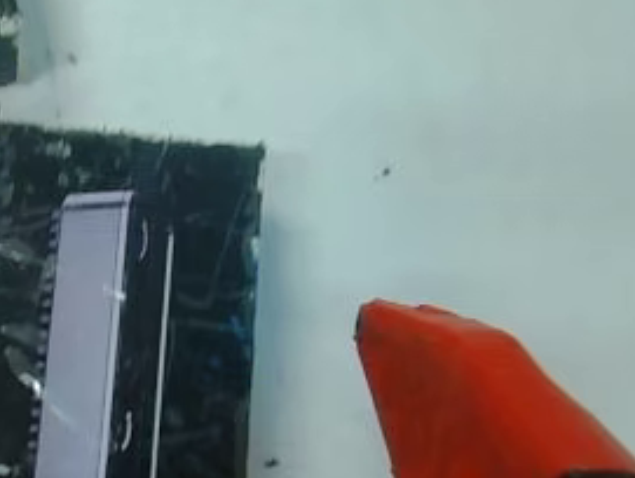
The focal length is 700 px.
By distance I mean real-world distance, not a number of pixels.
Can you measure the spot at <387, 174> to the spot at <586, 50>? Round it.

Just about 6 centimeters.

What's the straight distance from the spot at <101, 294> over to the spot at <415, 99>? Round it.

Around 10 centimeters.

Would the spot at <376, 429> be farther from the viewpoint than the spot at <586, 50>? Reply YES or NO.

NO

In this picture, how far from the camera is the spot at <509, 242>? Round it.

The depth is 18 centimeters.

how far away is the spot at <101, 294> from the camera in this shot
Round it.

Somewhere near 12 centimeters.

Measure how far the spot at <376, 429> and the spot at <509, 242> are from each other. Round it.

Estimated: 5 centimeters.

